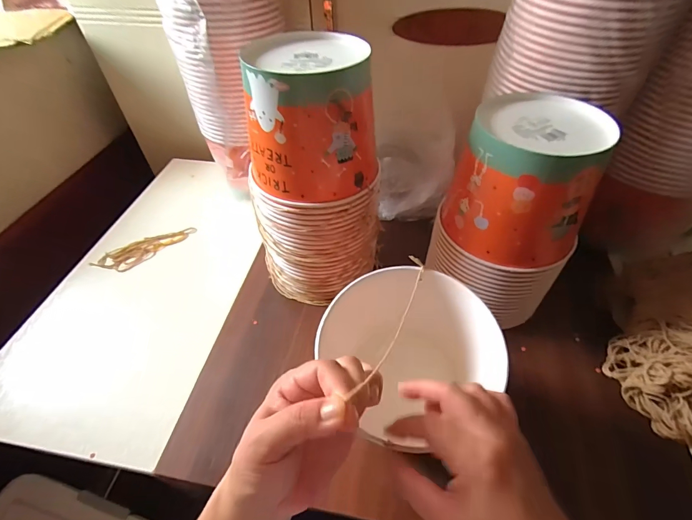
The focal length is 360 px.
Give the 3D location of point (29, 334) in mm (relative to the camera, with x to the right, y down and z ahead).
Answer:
(-441, 104, 496)

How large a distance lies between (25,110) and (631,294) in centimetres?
125.6

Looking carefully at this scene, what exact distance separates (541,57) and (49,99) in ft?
3.506

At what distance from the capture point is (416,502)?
0.775 ft

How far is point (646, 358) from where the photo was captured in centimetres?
41.7

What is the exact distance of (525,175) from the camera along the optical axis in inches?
13.03

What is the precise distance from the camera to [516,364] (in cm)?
44.9

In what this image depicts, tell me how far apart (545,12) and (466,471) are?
1.394ft

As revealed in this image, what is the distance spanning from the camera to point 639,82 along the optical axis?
39.6cm

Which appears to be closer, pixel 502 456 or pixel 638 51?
pixel 502 456

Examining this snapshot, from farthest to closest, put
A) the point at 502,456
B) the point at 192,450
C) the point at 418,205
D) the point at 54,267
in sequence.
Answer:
the point at 54,267 > the point at 418,205 > the point at 192,450 > the point at 502,456

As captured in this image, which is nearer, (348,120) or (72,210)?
(348,120)

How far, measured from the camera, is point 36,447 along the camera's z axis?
1.312 feet

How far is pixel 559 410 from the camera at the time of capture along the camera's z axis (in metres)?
0.400

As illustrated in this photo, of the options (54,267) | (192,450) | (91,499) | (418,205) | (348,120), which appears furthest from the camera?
(54,267)

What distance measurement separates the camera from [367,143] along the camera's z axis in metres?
0.391

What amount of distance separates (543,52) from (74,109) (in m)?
1.095

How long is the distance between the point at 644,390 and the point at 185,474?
0.522 meters

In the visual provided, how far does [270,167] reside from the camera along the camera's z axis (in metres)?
0.389

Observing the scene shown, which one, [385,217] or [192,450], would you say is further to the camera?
[385,217]

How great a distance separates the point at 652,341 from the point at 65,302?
0.794m

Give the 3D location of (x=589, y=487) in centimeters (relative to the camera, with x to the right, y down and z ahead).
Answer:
(24.6, 23.0, 35.9)

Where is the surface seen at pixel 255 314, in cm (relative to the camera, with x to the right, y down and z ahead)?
(-13.0, 7.8, 50.8)
